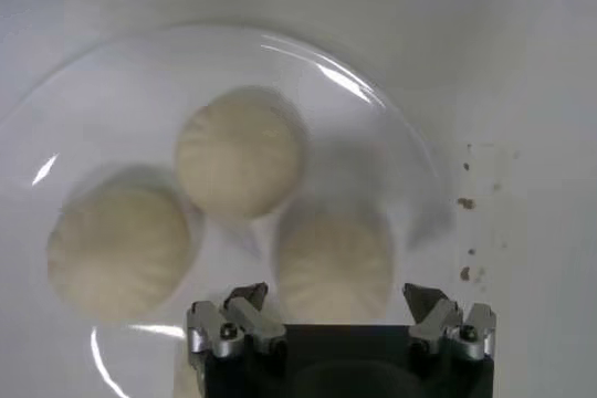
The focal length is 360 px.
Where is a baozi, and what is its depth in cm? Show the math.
Location: (332, 264)
Opposite edges: (278, 266), (393, 266)
Size in the image = 393 - 278 = 115 px
True size ≈ 8.3 cm
Distance from the camera = focal length × true size / size in the image = 360 × 8.3 / 115 = 26.0 cm
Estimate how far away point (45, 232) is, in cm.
22.6
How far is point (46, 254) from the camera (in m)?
0.221
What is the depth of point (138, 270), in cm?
21.8
